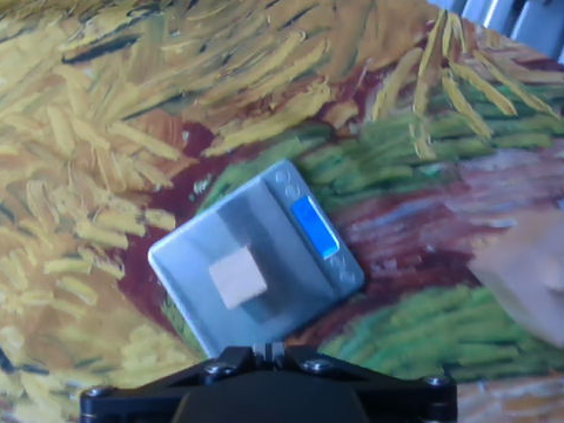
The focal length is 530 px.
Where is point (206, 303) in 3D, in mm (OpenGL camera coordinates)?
(-54, -66, -379)

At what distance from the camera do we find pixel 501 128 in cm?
38.7

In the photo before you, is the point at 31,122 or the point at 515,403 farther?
the point at 31,122

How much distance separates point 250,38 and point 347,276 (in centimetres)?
19.1

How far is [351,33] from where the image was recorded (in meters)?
0.394

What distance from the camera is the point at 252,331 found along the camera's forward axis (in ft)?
1.235

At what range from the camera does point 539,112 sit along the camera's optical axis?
0.386 meters

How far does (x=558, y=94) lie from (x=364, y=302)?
0.206 metres

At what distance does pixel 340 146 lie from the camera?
1.281ft

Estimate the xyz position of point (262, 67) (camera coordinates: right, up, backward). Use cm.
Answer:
(-1.5, 10.8, -39.7)

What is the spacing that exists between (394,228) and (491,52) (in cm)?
14.8

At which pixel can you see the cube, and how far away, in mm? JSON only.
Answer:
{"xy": [240, 282], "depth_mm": 347}

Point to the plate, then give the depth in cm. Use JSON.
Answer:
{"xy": [275, 229], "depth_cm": 37.9}

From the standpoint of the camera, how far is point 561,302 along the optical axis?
31.9 centimetres

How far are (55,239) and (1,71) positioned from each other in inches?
5.36

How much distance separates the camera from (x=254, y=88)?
1.301 feet

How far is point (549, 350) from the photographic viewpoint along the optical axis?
378 millimetres

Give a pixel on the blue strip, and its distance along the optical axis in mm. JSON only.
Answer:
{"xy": [315, 229], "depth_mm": 381}
